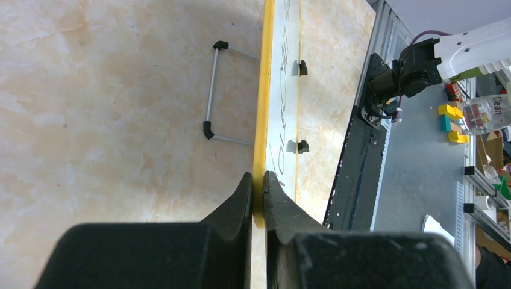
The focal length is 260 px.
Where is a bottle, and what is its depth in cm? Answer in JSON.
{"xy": [487, 109], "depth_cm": 79.5}
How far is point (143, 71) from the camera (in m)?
0.335
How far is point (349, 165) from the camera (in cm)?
52.3
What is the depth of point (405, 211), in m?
0.597
